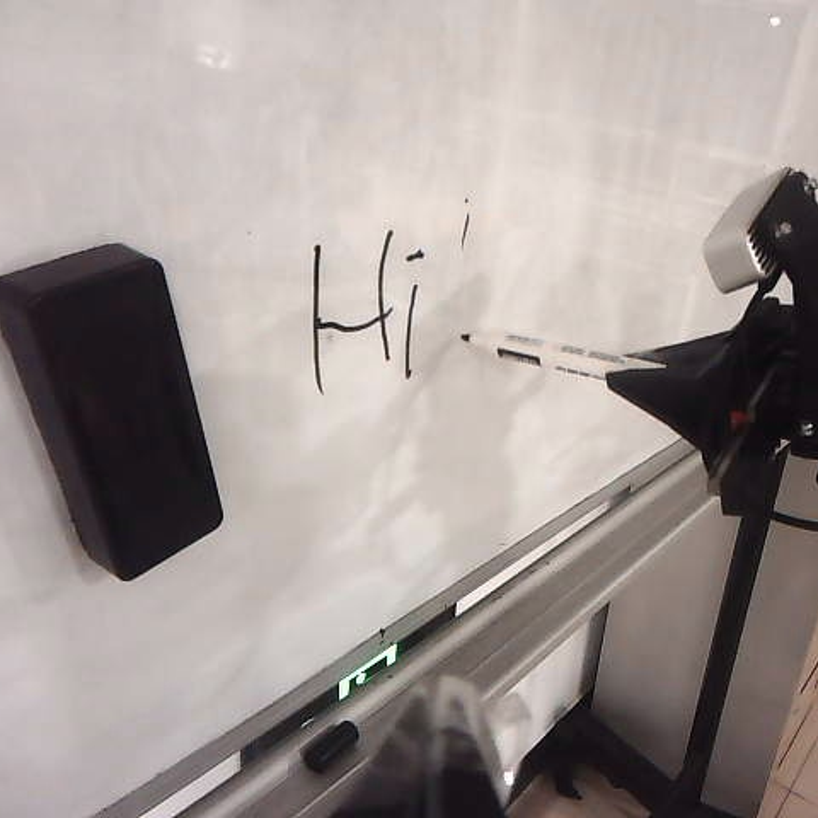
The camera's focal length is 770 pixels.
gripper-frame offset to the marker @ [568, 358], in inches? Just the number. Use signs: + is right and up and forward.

(1.6, -4.1, 12.9)

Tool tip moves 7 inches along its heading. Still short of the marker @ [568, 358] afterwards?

yes

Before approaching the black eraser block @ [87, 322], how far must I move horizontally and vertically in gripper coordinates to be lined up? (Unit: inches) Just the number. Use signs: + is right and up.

(-5.2, -0.8)

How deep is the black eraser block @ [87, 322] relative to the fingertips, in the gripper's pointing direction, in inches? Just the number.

7.0

